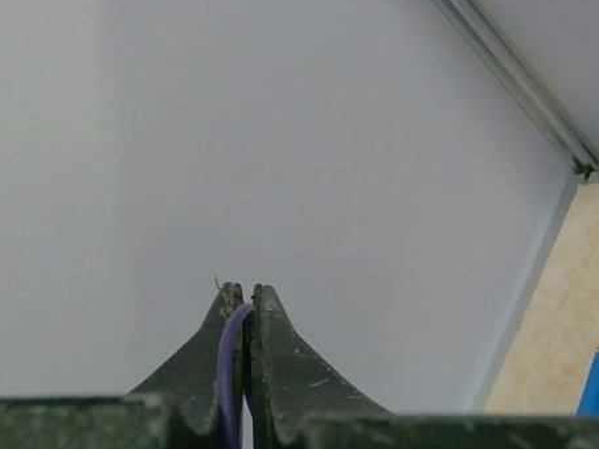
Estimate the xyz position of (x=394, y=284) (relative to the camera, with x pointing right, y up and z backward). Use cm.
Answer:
(10.8, -7.0, -67.4)

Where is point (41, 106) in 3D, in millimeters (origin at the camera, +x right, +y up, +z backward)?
(-226, 104, -480)

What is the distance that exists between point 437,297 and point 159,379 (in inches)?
25.61

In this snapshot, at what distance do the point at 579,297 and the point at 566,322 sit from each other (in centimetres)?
3.6

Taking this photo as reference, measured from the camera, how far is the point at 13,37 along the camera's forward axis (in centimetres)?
47.2

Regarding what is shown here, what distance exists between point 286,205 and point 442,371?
286mm

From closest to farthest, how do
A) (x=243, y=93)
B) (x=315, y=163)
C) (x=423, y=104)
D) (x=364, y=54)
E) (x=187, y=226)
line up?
(x=187, y=226), (x=243, y=93), (x=315, y=163), (x=364, y=54), (x=423, y=104)

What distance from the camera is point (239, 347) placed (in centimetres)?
10.0

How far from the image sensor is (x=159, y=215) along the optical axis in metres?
0.532

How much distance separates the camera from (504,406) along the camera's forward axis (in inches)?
26.40

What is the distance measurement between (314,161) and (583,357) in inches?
14.18

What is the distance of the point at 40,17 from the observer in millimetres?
485

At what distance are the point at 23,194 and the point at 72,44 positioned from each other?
145 mm

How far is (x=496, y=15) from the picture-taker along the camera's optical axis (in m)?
0.749

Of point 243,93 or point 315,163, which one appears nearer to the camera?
point 243,93

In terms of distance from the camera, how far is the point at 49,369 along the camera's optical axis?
46.8 cm

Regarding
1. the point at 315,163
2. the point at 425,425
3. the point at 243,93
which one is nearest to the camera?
the point at 425,425

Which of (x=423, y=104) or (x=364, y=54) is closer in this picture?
(x=364, y=54)

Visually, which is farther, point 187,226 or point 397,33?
point 397,33

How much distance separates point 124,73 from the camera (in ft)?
1.718

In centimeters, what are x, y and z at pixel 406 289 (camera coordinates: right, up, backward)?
(12.4, -7.7, -68.3)

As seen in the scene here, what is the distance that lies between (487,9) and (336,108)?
0.864 ft

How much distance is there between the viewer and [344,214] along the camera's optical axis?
25.36 inches
